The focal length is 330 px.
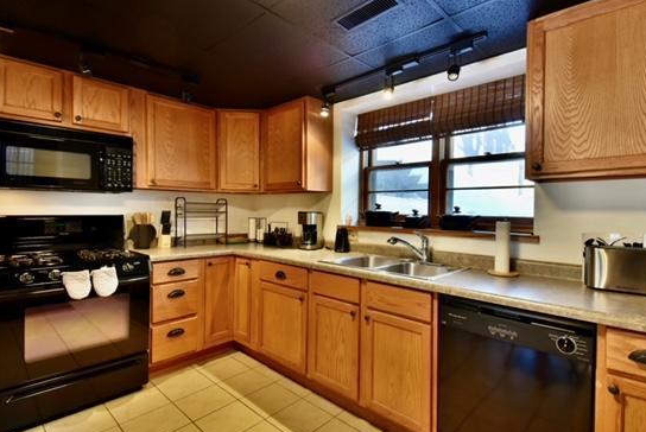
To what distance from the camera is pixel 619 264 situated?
1.42 m

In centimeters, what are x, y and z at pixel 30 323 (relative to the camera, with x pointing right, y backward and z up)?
(-164, -197, -61)

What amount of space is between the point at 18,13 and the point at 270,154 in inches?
71.5

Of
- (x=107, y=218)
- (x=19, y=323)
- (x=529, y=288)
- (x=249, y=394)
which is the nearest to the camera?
(x=529, y=288)

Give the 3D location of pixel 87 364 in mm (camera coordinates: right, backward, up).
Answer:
(-1467, -2170, -932)

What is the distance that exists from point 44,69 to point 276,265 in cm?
203

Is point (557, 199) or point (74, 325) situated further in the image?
point (74, 325)

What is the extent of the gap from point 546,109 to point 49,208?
334 centimetres

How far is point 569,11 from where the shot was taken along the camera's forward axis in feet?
4.89

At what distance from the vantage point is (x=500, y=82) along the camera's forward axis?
211 centimetres

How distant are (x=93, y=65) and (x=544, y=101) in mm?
2759

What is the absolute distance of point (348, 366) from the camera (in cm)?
204

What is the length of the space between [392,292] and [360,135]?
1.64 metres

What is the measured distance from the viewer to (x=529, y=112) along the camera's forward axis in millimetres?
1621

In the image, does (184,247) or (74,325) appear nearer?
(74,325)

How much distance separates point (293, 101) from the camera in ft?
9.72

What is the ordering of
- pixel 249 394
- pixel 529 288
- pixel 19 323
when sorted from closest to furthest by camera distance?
1. pixel 529 288
2. pixel 19 323
3. pixel 249 394

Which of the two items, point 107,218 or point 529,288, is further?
point 107,218

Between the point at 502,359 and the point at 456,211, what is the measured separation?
1.17m

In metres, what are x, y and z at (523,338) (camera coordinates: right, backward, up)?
(0.83, -1.33, -0.51)

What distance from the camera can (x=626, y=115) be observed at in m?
1.35

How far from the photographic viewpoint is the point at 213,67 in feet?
7.65

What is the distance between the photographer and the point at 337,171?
118 inches
